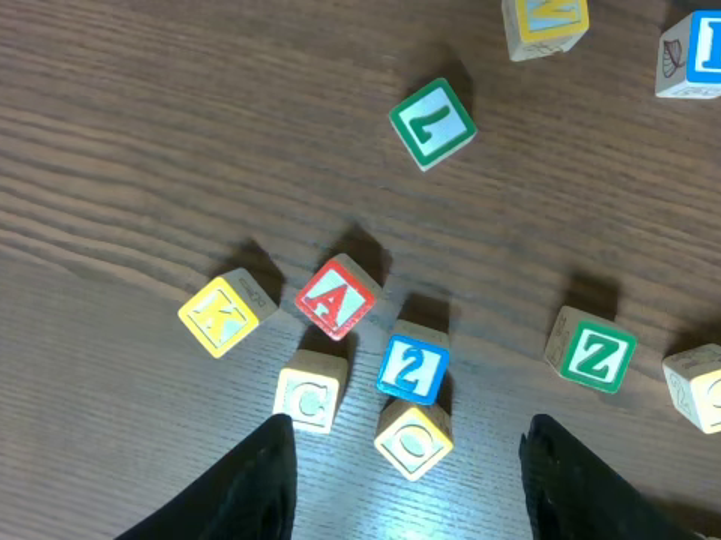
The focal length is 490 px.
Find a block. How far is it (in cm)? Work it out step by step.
Position in the image: (232, 306)
Endpoints: (196, 336), (257, 285)
Apparent span = √((257 − 196)² + (336 − 285)²) = 80 px
True span ≈ 3.8 cm
Distance = focal length × true span / apparent span = 490 × 3.8 / 80 = 23.3 cm
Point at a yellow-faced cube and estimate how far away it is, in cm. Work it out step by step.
Position in the image: (412, 440)
Endpoints: (388, 407), (441, 460)
Apparent span = √((441 − 388)² + (460 − 407)²) = 75 px
True span ≈ 3.7 cm
Distance = focal length × true span / apparent span = 490 × 3.7 / 75 = 24.2 cm
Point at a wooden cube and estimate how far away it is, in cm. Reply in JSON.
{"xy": [709, 375], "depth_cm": 22.8}
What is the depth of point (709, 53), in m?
0.209
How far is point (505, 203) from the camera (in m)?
0.251
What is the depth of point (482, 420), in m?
0.268
